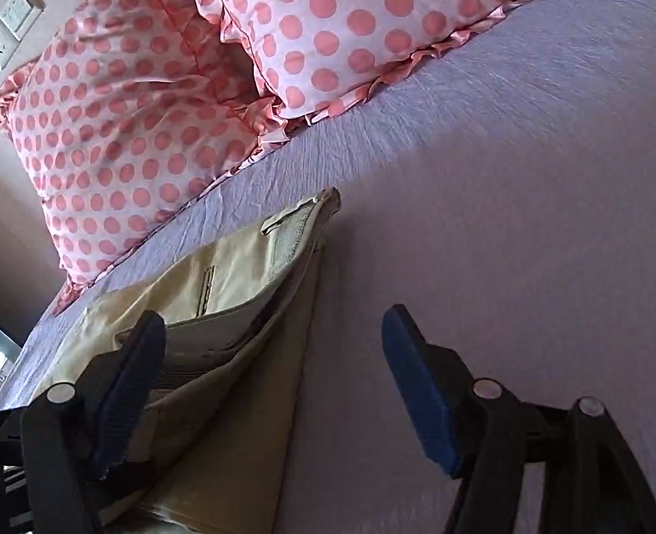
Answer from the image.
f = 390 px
**Question:** Pixel x=144, y=348 is less than 4 cm from camera, true?
**Answer:** No

**Question:** What's the camera's distance to pixel x=592, y=208? [cm] Roughly is fine. Tell me briefly.
**Answer:** I'd say 15 cm.

**Question:** How far is pixel x=276, y=132 from where the picture was taken? [cm] Roughly is fine. Tell me briefly.
**Answer:** The depth is 43 cm.

**Question:** what is distance between pixel x=291, y=37 and pixel x=89, y=401
[cm] Roughly is fine. Tell me briefly.
**Answer:** Roughly 40 cm.

**Question:** Tell me: pixel x=291, y=37 or pixel x=130, y=355, which is nearer the camera? Tell me briefly.
**Answer:** Pretty sure it's pixel x=130, y=355.

**Question:** distance from camera to pixel x=89, y=401? [cm] Roughly is fine. Tell me briefly.
**Answer:** I'd estimate 7 cm.

**Question:** Give me the depth of pixel x=11, y=36. [cm] Roughly is fine. Tell me briefly.
**Answer:** Looks like 44 cm.

**Question:** Pixel x=592, y=208 and pixel x=130, y=355: distance? [cm] Roughly is fine. Tell me briefly.
**Answer:** Approximately 19 cm.

